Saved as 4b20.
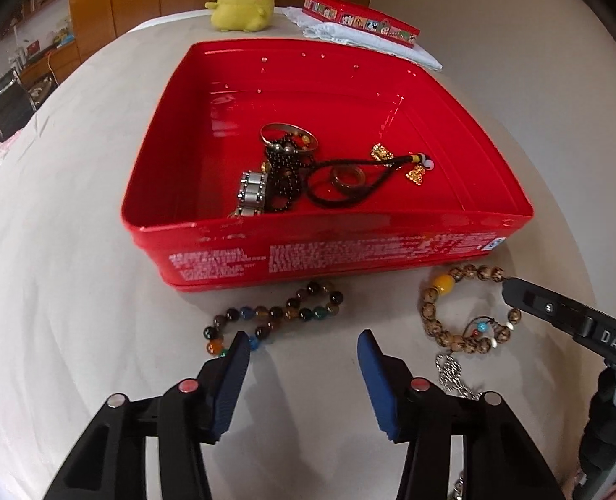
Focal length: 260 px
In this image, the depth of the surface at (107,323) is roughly 4.6 inches.
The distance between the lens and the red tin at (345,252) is 4.9 inches.
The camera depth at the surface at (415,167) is 8.6 inches.
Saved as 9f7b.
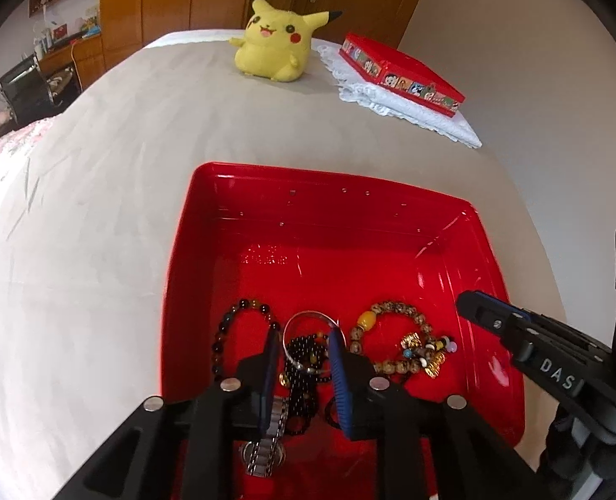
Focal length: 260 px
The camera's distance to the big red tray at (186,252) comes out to 5.7 inches.
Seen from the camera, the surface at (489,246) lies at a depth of 7.6 inches.
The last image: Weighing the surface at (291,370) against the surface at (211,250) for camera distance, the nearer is the surface at (291,370).
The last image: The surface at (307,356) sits 6.6 inches from the camera.
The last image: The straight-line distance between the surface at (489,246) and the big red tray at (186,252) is 9.6 inches.
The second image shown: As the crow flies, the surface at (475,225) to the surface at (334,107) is 11.4 inches.
